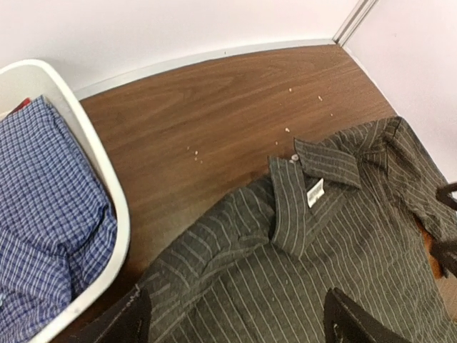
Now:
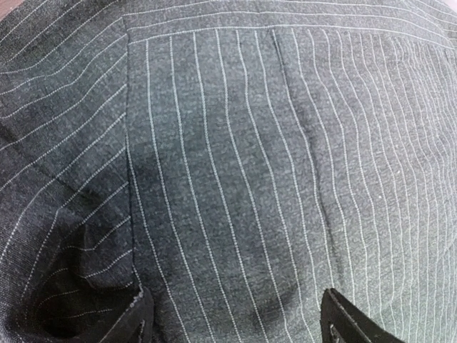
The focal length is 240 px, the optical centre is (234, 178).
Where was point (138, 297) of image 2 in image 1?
on the gripper
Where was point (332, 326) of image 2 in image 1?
on the gripper
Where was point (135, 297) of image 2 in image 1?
on the gripper
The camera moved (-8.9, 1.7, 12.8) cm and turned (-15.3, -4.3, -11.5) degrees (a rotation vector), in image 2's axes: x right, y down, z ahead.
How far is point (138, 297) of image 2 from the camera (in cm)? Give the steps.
Same point in image 1: it moves with the camera, so can't triangulate
Depth by eye ≈ 8.1 cm
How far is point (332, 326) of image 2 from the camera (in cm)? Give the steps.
Same point in image 1: it moves with the camera, so can't triangulate
Depth by eye ≈ 7.8 cm
